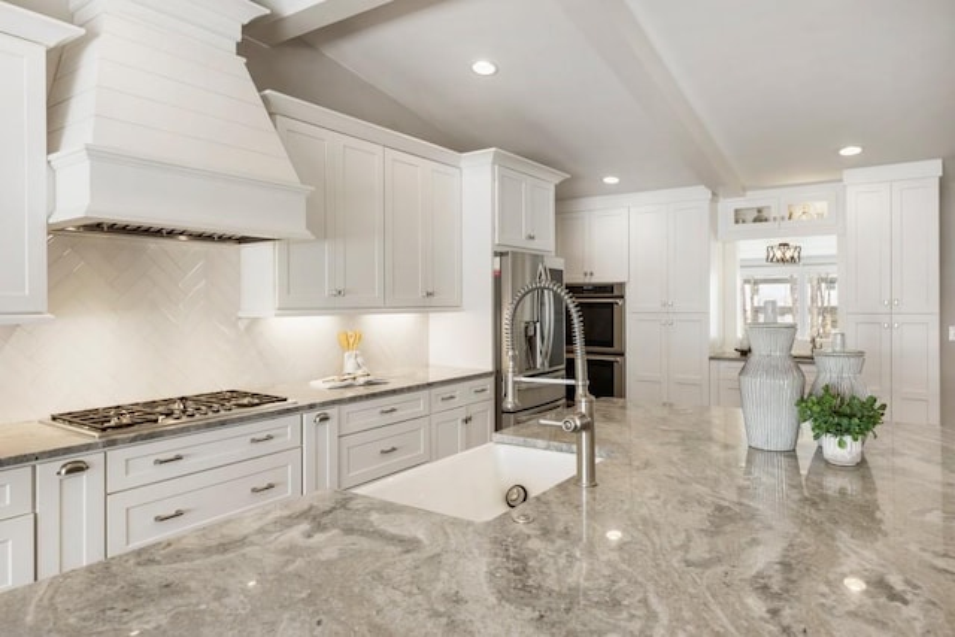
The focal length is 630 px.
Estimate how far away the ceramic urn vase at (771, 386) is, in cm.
174.9
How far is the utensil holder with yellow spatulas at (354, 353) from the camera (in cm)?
364.0
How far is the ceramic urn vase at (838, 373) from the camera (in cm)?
169.8
